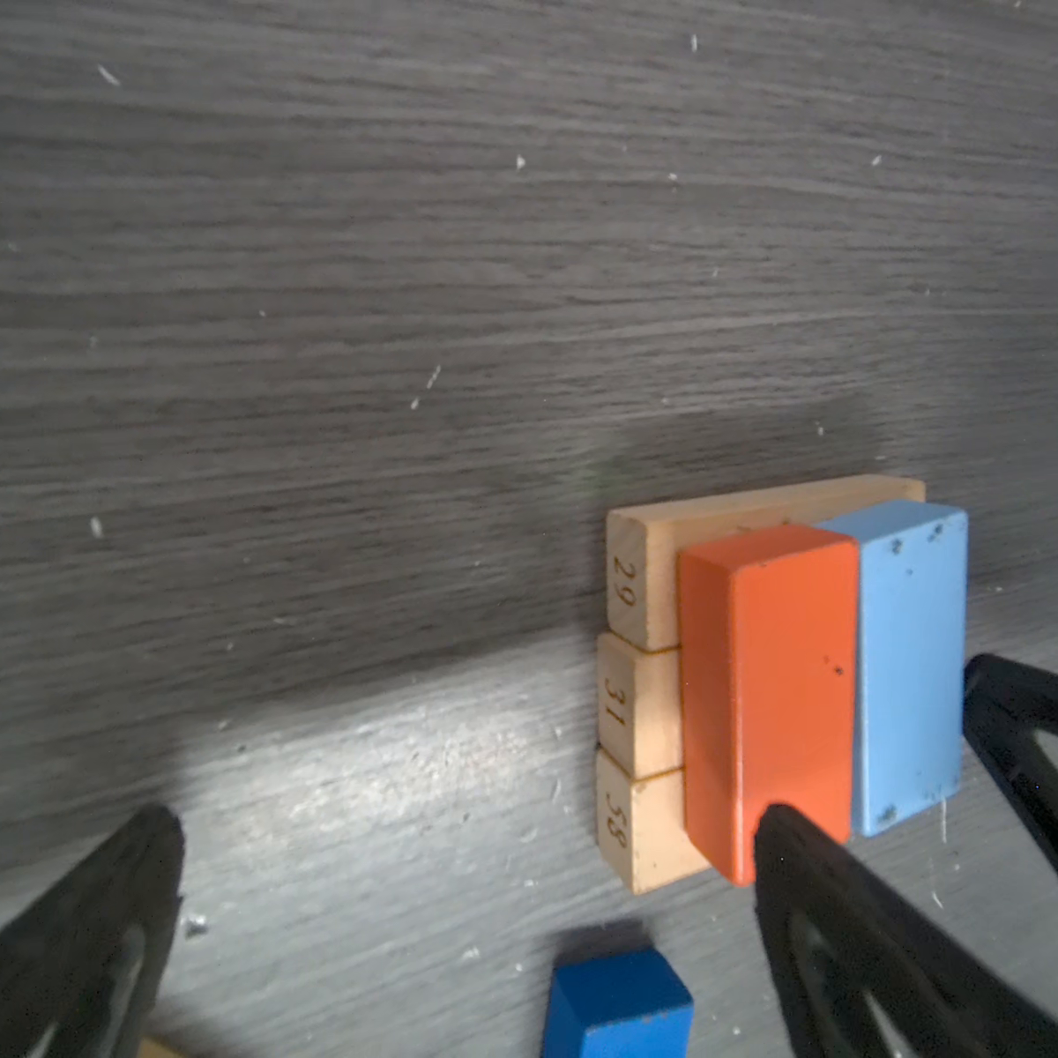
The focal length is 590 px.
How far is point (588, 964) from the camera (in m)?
0.139
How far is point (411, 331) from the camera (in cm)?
10.6
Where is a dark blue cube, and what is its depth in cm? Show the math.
Location: (618, 1001)
Edges: (549, 1003), (692, 1003)
Size in the image = 692 - 549 = 143 px
Actual size ≈ 3.2 cm
Depth = focal length × actual size / size in the image = 590 × 3.2 / 143 = 13.2 cm
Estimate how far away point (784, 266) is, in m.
0.130
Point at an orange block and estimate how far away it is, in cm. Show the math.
Location: (771, 582)
Edges: (683, 704), (854, 704)
Size in the image = 854 - 683 = 171 px
Actual size ≈ 3.2 cm
Depth = focal length × actual size / size in the image = 590 × 3.2 / 171 = 11.0 cm
